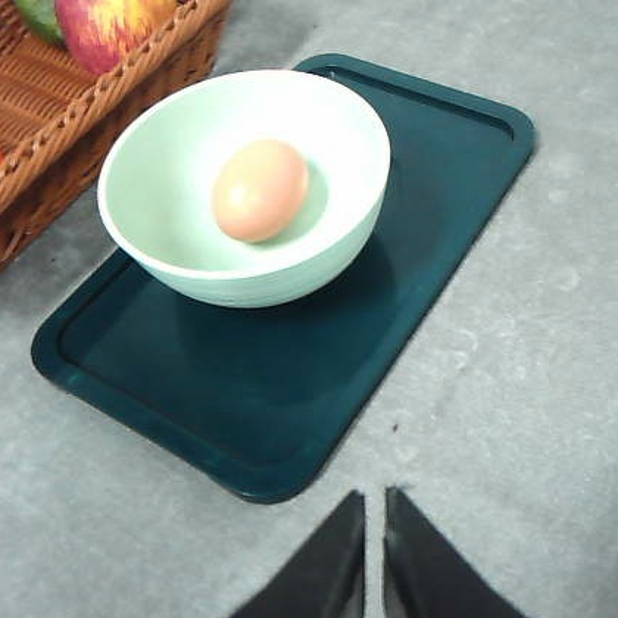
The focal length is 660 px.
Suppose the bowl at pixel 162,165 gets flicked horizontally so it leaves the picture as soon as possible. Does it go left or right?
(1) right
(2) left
2
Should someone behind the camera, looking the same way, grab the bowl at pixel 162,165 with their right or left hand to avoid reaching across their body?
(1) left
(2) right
1
